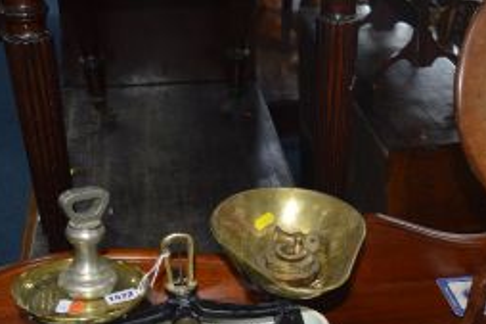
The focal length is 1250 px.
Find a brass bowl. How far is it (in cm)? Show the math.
Location: (289, 238)
Edge pixels: (211, 221), (358, 252)
Size in the image = sqrt((358 - 211)**2 + (252 - 221)**2) = 150 px
Physical size ~ 20.3 cm
Distance = focal length * physical size / size in the image = 1250 * 20.3 / 150 = 169.2 cm
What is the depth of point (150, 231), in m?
2.392
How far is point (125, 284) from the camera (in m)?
1.580
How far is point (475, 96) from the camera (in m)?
1.486
